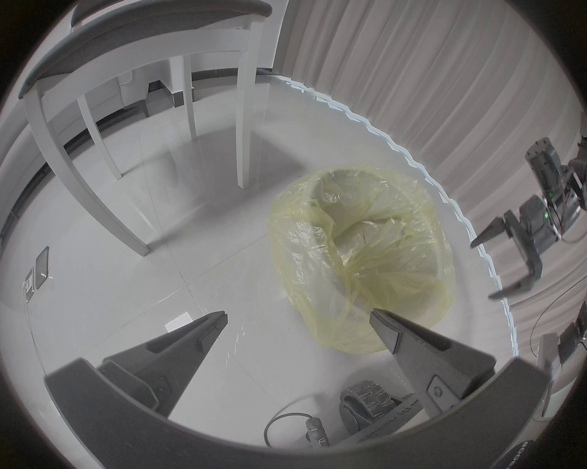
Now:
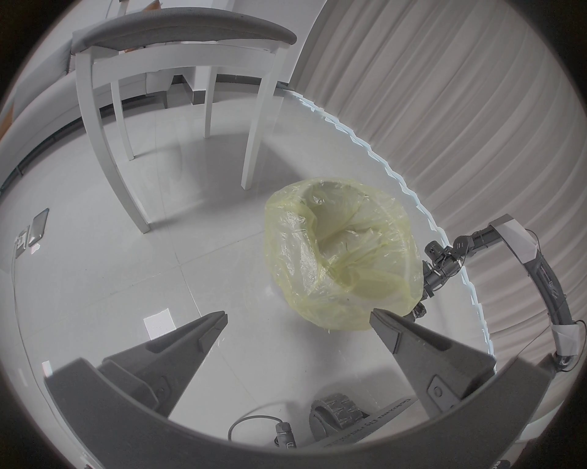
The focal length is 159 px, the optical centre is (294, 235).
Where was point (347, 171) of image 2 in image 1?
[349, 150]
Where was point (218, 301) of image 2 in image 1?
[233, 317]
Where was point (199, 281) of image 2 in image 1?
[209, 298]
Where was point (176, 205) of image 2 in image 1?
[172, 219]
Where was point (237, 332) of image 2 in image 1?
[258, 345]
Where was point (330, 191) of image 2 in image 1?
[344, 183]
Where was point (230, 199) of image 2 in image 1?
[228, 202]
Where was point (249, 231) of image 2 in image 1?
[255, 234]
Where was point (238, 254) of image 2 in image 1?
[247, 262]
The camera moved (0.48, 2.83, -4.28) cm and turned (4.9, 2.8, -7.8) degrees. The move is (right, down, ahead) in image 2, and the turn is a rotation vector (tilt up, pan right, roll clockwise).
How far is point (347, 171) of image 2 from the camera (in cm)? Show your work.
Same point in image 1: (349, 150)
Lens distortion: too large to triangulate
Depth by eye ≈ 83.6 cm
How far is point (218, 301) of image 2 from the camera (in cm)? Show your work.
Same point in image 1: (233, 317)
Lens distortion: too large to triangulate
Depth by eye ≈ 31.9 cm
